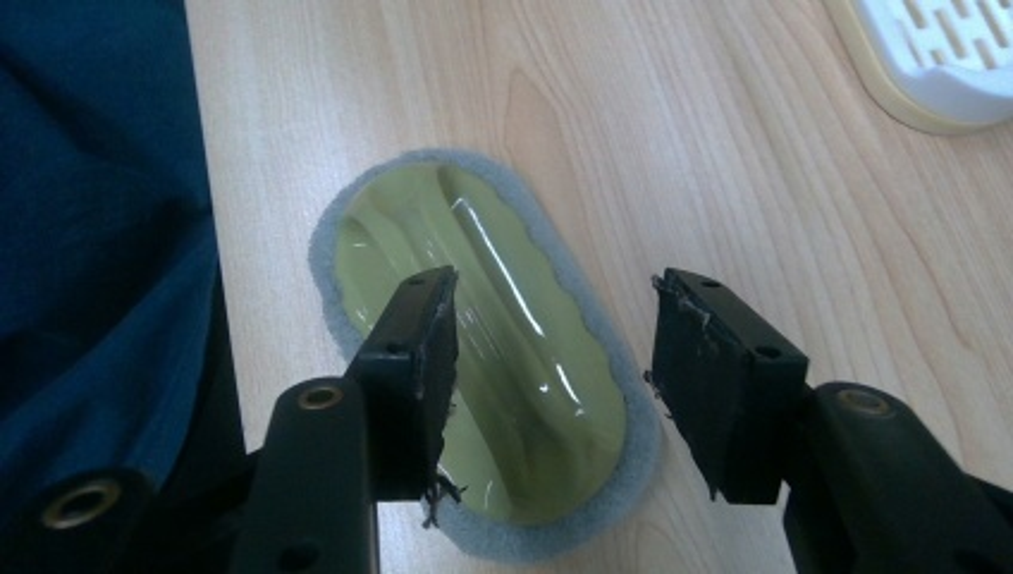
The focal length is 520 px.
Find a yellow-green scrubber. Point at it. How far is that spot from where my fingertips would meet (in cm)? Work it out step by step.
Where the fingertips would meet: pixel (546, 316), depth ~ 11.2 cm
Yellow-green scrubber: pixel (550, 450), depth ~ 14.6 cm
Forward = object depth - fingertip depth = 14.6 - 11.2 = 3.4 cm
Right of the fingertips ~ 0.4 cm
Down from the fingertips ~ 4.0 cm
Distance = sqrt(forward**2 + right**2 + down**2) = sqrt(3.4**2 + 0.4**2 + 4.0**2) = 5.3 cm
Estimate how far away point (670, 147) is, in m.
0.202
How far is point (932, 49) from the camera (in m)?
0.195
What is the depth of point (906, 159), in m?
0.200
